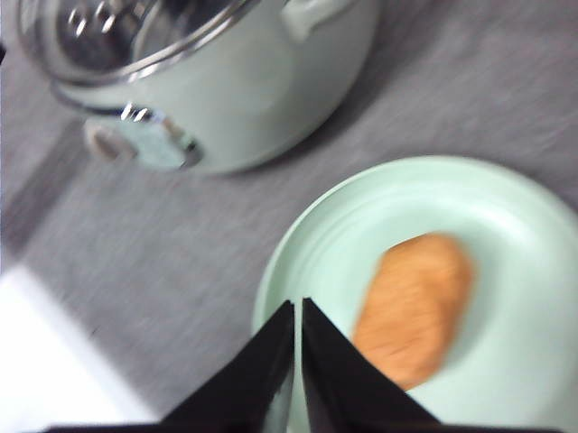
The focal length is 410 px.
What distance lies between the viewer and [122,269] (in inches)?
14.29

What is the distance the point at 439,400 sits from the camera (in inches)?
9.34

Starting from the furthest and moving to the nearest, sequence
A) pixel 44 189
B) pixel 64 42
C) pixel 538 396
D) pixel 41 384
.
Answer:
pixel 44 189
pixel 41 384
pixel 64 42
pixel 538 396

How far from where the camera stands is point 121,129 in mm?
266

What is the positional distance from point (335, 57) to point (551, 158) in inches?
6.04

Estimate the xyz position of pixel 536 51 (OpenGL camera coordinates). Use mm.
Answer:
(169, 116, -289)

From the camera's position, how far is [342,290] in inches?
11.00

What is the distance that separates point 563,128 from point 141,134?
0.274 metres

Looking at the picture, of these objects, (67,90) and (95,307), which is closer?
(67,90)

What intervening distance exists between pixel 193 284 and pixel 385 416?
0.920 ft

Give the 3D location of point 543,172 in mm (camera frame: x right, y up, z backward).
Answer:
(157, 27, -262)

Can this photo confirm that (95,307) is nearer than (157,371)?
No

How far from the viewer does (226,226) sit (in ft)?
1.109

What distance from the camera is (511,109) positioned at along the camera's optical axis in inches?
11.11

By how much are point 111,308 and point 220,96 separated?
21.7 cm

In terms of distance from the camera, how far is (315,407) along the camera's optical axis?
0.302 feet

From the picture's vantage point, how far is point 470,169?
0.836 ft

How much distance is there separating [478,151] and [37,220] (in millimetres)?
423

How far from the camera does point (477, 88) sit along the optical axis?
29.7 centimetres

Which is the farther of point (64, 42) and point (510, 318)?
point (64, 42)

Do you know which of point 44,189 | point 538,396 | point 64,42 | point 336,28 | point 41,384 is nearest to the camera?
point 538,396

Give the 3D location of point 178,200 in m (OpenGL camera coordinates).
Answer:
(-0.106, 0.013, -0.366)

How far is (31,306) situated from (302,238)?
0.284 m
